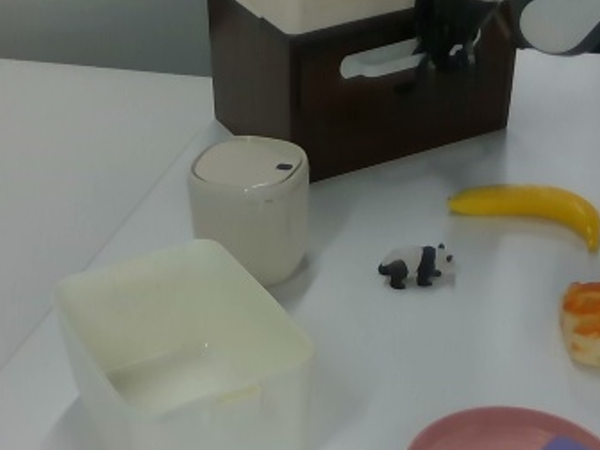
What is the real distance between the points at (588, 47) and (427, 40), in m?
0.304
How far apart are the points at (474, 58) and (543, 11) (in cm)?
22.5
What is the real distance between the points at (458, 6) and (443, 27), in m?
0.056
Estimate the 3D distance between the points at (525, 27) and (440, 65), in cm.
24.2
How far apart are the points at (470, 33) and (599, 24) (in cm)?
23.7
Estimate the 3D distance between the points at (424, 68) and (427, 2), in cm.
8.3
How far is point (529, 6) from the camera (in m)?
1.099
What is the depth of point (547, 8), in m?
1.087
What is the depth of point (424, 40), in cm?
138.1
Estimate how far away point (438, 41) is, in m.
1.337
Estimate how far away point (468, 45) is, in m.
1.310
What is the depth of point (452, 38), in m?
1.319
